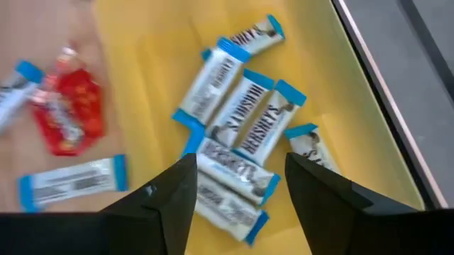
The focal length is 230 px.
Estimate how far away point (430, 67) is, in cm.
118.6
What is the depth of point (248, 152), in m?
0.21
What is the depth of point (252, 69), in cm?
24.3
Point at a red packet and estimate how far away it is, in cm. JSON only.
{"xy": [68, 114], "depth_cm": 21.9}
